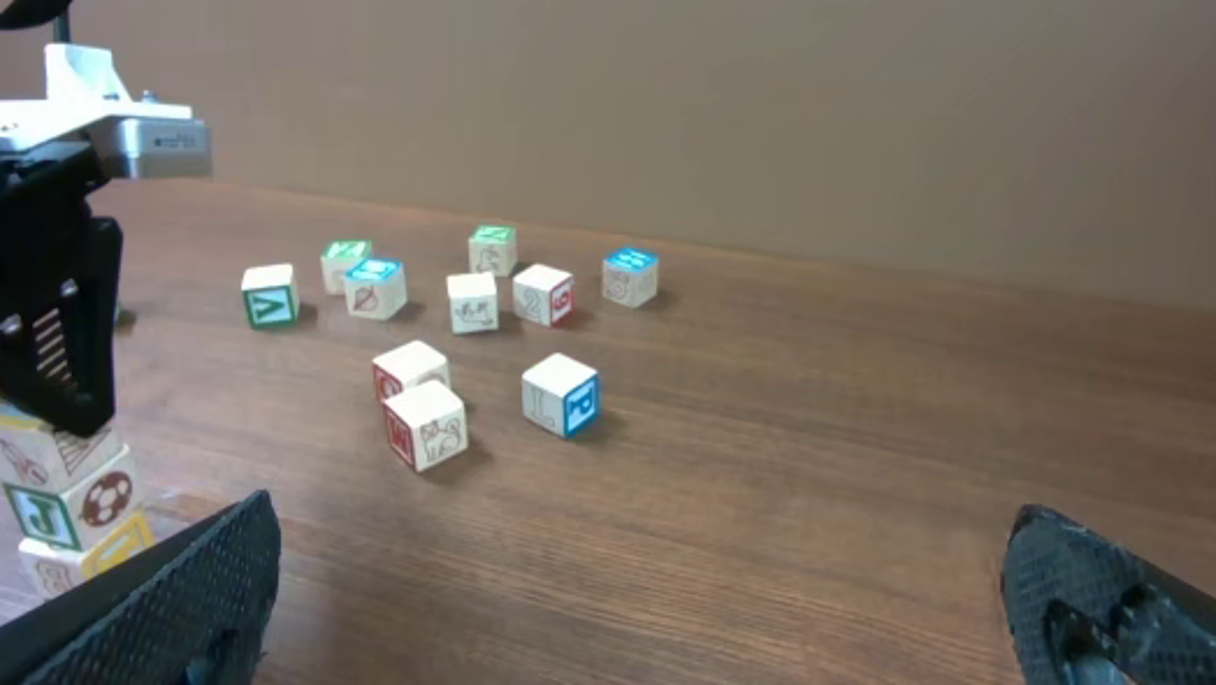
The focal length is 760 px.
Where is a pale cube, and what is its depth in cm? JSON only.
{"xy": [425, 409], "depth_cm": 37.7}
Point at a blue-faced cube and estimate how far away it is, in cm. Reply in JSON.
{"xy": [560, 381], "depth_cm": 40.3}
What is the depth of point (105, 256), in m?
0.260
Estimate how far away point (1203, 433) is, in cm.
42.9
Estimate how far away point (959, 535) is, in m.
0.351
